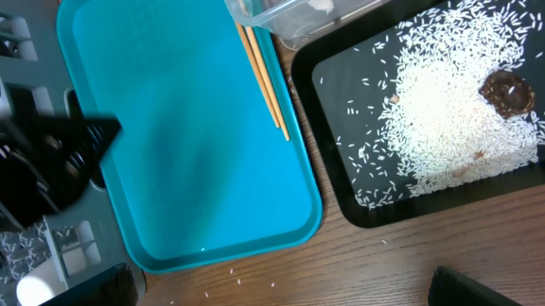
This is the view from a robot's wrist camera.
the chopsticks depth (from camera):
34.2cm
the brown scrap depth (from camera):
25.4cm
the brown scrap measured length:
4.4cm
